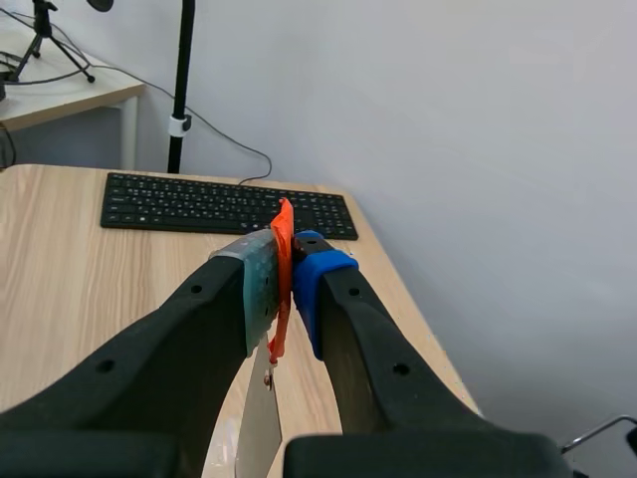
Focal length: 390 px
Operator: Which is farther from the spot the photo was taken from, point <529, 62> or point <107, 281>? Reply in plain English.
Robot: It would be point <529, 62>.
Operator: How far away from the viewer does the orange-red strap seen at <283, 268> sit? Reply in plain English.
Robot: It's about 4.8 inches away.
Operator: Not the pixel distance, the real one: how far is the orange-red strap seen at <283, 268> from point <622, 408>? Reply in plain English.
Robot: Estimated: 39.8 inches.
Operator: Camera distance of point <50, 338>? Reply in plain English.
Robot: It's roughly 16.3 inches from the lens.
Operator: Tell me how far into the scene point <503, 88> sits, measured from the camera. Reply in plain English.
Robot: Depth: 24.4 inches.
